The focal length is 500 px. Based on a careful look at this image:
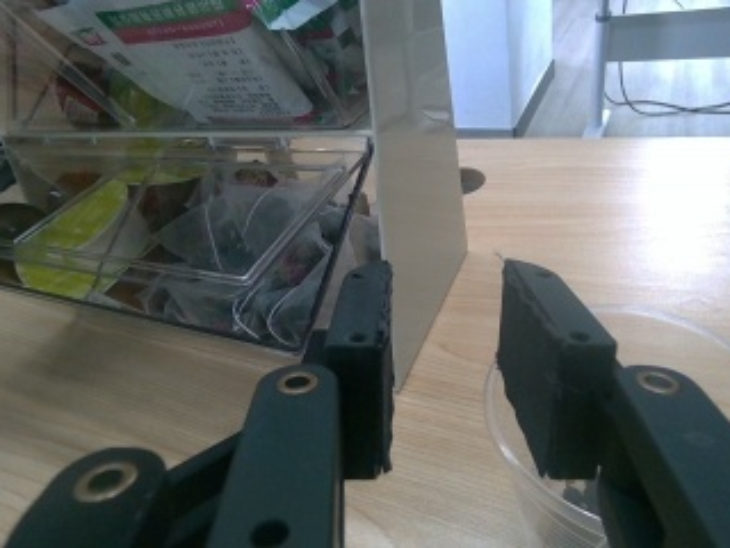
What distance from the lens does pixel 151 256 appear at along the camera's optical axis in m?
0.280

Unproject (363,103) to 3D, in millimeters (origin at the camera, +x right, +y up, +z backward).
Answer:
(0, 69, -201)

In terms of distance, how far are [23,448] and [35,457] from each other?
1.4cm

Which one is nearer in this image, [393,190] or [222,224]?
[393,190]

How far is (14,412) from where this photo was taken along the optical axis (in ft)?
1.020

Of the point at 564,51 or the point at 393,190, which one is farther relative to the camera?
the point at 564,51

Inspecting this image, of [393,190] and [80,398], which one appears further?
[80,398]

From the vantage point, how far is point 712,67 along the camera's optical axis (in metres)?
1.949

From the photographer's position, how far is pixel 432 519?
0.203m

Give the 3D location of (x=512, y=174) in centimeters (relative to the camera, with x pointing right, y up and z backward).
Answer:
(12.3, 8.3, -40.6)

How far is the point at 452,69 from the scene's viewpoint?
5.782 feet

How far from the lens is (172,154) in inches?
12.25

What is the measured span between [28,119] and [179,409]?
190mm

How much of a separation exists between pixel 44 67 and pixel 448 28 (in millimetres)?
1683

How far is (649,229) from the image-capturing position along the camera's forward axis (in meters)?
0.314

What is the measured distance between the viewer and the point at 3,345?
0.367m

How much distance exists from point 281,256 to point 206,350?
0.103 m
